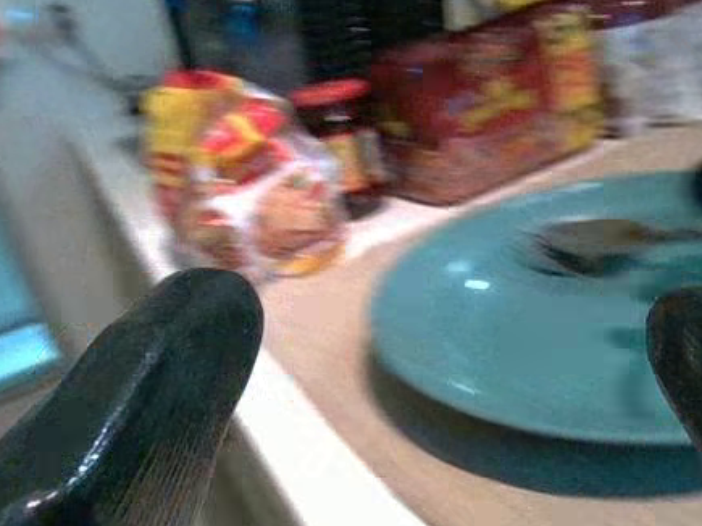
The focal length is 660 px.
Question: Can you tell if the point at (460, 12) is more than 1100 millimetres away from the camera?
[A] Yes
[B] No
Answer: B

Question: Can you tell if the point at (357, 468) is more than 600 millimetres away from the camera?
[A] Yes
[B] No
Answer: B

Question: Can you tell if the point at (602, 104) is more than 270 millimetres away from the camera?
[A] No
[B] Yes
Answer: B

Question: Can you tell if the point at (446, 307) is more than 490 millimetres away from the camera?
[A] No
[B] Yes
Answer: A

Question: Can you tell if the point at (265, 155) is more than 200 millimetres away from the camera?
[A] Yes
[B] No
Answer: A

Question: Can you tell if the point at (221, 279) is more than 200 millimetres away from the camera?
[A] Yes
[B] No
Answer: B

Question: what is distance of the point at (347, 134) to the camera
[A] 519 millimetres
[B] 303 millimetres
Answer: A

